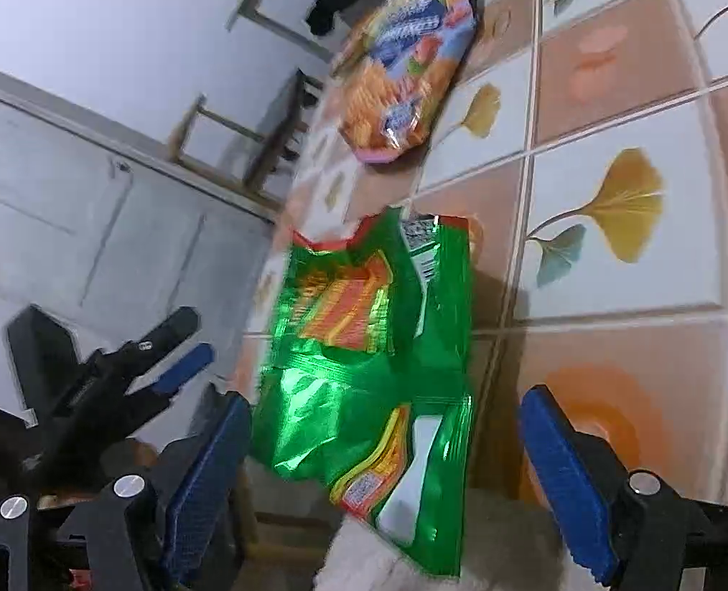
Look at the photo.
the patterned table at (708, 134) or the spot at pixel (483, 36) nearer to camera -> patterned table at (708, 134)
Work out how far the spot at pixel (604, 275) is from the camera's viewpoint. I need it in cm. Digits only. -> 15.2
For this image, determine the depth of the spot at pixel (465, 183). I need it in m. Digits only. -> 0.252
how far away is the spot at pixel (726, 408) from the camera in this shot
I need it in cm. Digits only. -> 9.5
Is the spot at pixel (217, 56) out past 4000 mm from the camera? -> No
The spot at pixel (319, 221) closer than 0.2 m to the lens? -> No
